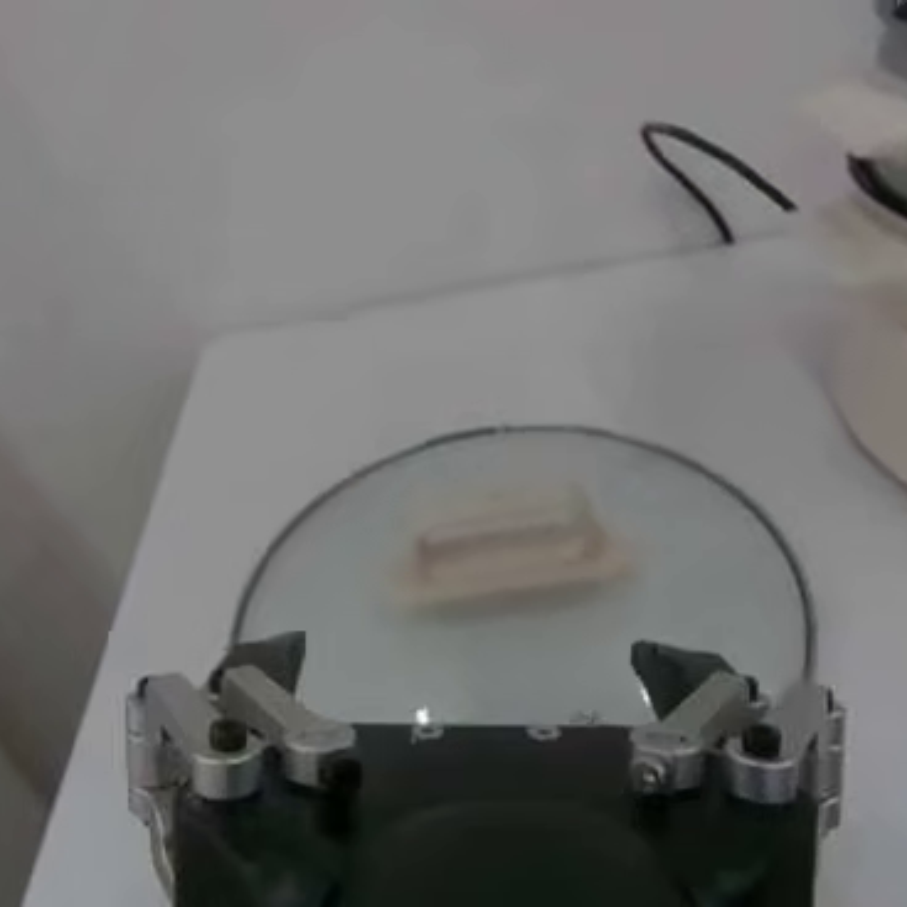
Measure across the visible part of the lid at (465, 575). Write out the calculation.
True size ≈ 28.3 cm
Edge pixels: (255, 575), (799, 575)
Size in pixels = 799 - 255 = 544 px
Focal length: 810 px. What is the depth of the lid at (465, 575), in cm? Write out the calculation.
Distance from the camera = focal length × true size / size in pixels = 810 × 28.3 / 544 = 42.1 cm
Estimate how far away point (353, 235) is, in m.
0.656
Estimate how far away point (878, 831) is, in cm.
29.9
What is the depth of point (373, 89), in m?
0.594
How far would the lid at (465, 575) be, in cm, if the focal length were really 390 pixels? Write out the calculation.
Distance from the camera = focal length × true size / size in pixels = 390 × 28.3 / 544 = 20.3 cm
